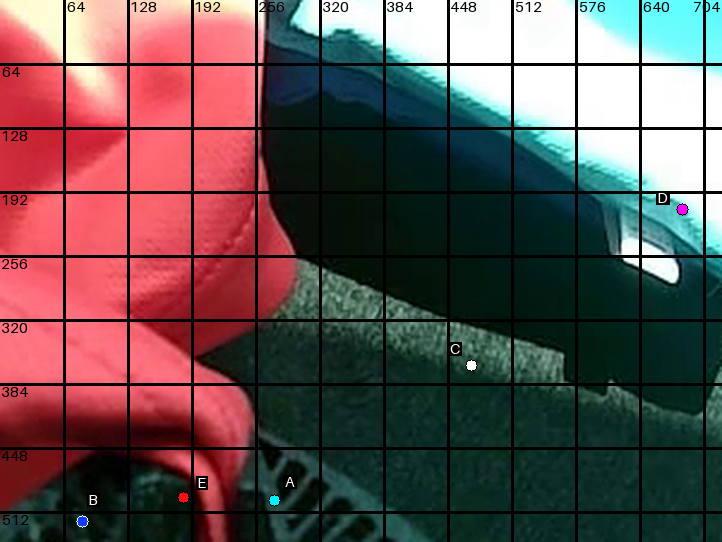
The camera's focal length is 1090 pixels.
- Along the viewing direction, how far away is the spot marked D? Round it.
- About 10 inches.
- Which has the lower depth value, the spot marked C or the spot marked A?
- The spot marked A.
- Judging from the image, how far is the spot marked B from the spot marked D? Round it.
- About 7 inches.
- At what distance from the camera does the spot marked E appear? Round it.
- About 5 inches.
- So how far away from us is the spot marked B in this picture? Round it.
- About 4 inches.
